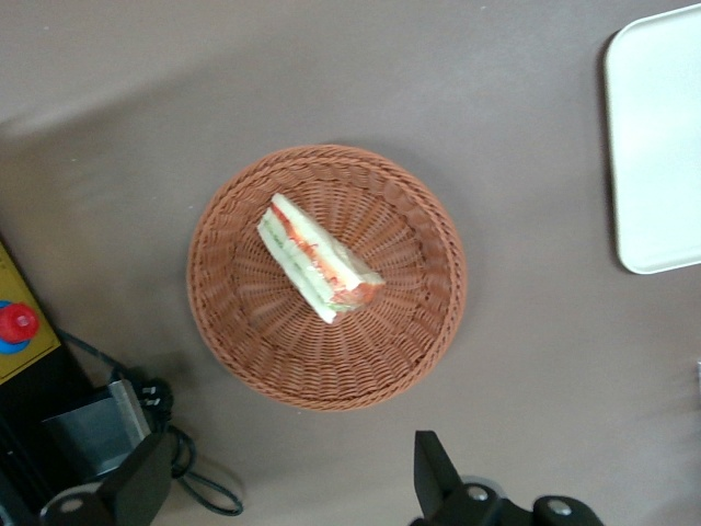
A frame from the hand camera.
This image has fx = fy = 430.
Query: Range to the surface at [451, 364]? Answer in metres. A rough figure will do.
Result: Around 0.53 m.
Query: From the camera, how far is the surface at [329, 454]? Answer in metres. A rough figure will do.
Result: Around 0.57 m.
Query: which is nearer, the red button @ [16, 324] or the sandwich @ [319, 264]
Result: The sandwich.
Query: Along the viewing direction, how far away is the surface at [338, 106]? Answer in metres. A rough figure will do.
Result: Around 0.45 m.
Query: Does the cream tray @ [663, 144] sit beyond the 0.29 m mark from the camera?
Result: Yes.
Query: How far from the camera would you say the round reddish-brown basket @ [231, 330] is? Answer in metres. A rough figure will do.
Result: Around 0.48 m.
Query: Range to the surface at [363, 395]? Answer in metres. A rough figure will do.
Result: Around 0.48 m.
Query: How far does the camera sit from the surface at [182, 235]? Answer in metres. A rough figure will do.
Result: Around 0.49 m.
